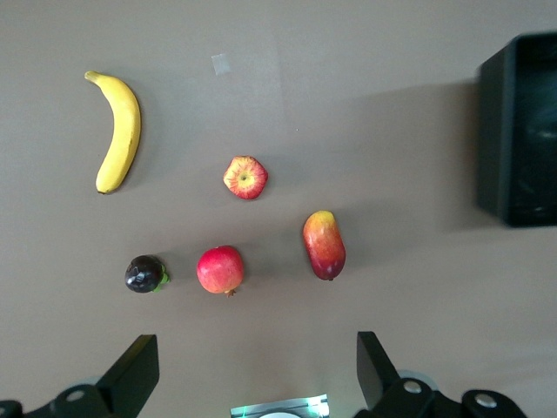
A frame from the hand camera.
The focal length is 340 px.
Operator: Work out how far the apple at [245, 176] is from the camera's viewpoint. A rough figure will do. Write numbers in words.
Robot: fifty-two centimetres
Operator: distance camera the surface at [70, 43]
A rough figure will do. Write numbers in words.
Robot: fifty-two centimetres
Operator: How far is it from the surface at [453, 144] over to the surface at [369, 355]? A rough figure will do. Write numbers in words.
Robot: fifty-six centimetres
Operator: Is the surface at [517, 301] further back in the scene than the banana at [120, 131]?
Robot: yes
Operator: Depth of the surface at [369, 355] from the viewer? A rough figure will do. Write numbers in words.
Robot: thirteen centimetres
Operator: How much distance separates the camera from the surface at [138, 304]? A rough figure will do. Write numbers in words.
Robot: sixty-two centimetres
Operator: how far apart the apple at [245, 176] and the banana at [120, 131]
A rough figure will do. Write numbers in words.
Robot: twenty-one centimetres
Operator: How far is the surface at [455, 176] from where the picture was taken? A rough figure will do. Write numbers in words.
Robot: sixty centimetres
